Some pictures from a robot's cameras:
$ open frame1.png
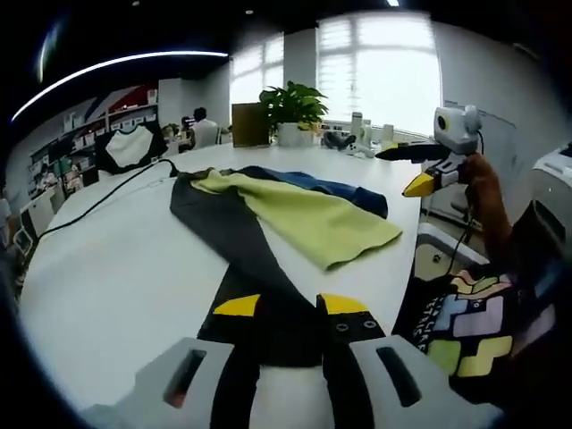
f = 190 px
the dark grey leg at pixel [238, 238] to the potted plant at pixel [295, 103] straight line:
34.0 inches
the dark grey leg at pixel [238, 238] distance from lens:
8.1 inches
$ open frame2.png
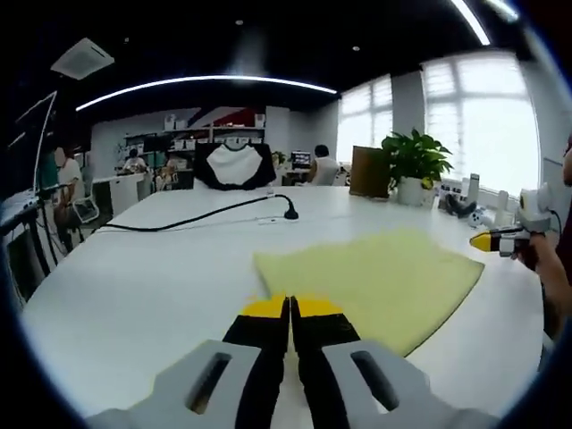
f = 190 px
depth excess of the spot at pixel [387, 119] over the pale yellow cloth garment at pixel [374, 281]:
95.7 inches
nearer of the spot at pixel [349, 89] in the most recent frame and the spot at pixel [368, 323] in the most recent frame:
the spot at pixel [368, 323] in the most recent frame
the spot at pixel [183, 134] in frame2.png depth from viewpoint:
163.1 inches
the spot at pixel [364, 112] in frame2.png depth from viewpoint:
124.7 inches
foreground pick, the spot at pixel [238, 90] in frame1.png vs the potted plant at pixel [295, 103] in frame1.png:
the potted plant at pixel [295, 103] in frame1.png
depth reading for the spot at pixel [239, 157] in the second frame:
40.7 inches
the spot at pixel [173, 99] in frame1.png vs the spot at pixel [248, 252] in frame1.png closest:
the spot at pixel [248, 252] in frame1.png
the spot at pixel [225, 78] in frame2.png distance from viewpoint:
106.7 inches
